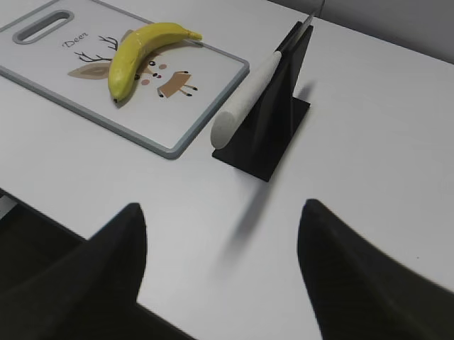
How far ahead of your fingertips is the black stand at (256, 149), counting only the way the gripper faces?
277 mm.
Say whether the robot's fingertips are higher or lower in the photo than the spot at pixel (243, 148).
Lower.
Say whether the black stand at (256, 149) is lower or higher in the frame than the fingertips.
Higher.
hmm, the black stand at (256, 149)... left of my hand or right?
Right.
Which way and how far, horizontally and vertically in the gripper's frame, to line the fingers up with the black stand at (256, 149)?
42 mm right, then 88 mm down.
